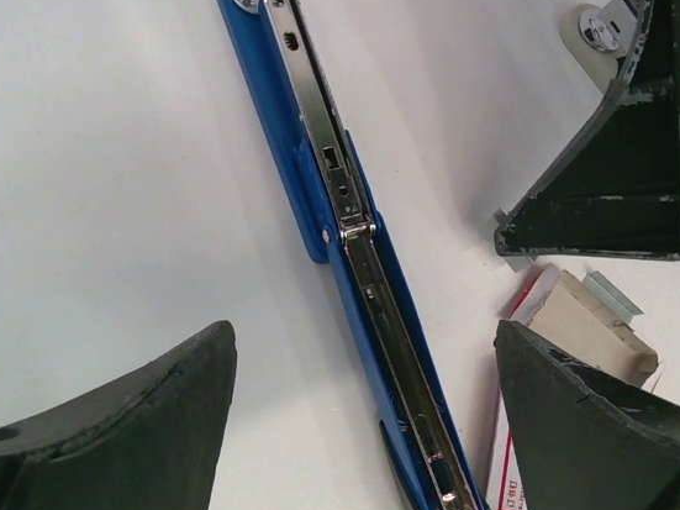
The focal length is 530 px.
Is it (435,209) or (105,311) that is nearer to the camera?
(105,311)

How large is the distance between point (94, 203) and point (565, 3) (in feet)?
0.934

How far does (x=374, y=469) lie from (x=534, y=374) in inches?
4.98

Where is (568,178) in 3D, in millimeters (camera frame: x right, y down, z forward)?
(90, -30, 206)

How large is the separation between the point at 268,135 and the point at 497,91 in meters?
0.129

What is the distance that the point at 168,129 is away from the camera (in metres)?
0.237

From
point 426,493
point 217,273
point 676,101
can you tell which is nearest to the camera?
point 676,101

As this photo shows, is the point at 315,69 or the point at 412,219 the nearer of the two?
the point at 315,69

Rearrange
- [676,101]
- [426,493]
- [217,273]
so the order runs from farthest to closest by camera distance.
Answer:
[217,273] > [426,493] > [676,101]

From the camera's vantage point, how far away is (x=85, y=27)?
0.241 metres

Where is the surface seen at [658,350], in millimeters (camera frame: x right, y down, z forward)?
(167, 50, 267)

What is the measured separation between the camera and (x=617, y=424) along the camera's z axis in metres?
0.075

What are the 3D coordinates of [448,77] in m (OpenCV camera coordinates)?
(0.057, -0.093, 0.280)

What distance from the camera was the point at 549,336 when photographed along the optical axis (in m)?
0.249

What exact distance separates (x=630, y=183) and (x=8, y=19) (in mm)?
261

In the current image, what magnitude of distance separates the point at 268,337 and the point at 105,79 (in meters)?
0.131

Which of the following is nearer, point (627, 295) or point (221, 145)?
point (221, 145)

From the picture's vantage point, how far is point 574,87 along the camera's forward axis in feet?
0.984

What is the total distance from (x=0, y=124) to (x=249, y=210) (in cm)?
10.3

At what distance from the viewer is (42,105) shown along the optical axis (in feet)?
0.745

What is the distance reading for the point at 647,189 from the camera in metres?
0.191

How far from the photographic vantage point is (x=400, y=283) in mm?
216

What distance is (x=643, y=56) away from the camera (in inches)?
6.82
